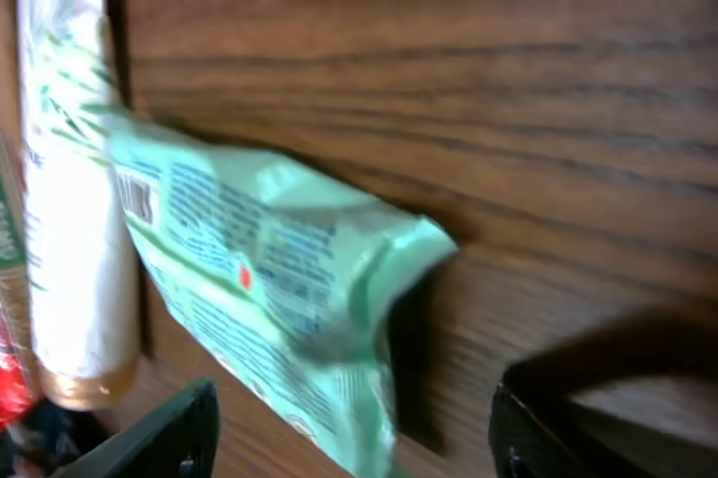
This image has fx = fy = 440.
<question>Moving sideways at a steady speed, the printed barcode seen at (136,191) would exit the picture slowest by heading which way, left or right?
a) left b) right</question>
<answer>b</answer>
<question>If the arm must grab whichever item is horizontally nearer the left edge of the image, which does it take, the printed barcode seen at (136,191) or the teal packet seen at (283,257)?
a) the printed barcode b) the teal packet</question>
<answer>a</answer>
